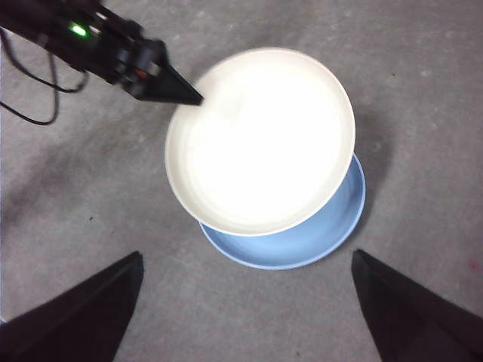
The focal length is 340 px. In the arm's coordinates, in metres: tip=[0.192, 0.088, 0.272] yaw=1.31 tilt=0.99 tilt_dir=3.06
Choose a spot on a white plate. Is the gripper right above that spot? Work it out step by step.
White plate: at (260, 139)
Where the gripper would land: (314, 356)
Gap right in the picture ~ -0.030 m
Gap up in the picture ~ 0.201 m
Picture right, in the arm's axes = (cos(yaw), sin(yaw)) = (cos(1.31), sin(1.31)) = (0.258, 0.966)
Picture up, in the arm's axes = (-sin(yaw), cos(yaw)) = (-0.966, 0.258)
Move = gap right * picture right + gap up * picture up = -0.030 * (0.258, 0.966) + 0.201 * (-0.966, 0.258) = (-0.202, 0.023) m
New position = tip + move = (0.192, 0.088) + (-0.202, 0.023) = (-0.010, 0.111) m
Distance to move = sqrt((-0.202)**2 + 0.023**2) = 0.203 m
Lined up (within 0.02 m)? 0.203 >= 0.02, so no
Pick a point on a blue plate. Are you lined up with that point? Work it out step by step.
Blue plate: at (302, 244)
Where the gripper would land: (314, 356)
Gap right in the picture ~ -0.002 m
Gap up in the picture ~ 0.107 m
Picture right, in the arm's axes = (cos(yaw), sin(yaw)) = (cos(1.31), sin(1.31)) = (0.258, 0.966)
Picture up, in the arm's axes = (-sin(yaw), cos(yaw)) = (-0.966, 0.258)
Move = gap right * picture right + gap up * picture up = -0.002 * (0.258, 0.966) + 0.107 * (-0.966, 0.258) = (-0.104, 0.026) m
New position = tip + move = (0.192, 0.088) + (-0.104, 0.026) = (0.088, 0.114) m
Distance to move = sqrt((-0.104)**2 + 0.026**2) = 0.107 m
Lined up (within 0.02 m)? 0.107 >= 0.02, so no
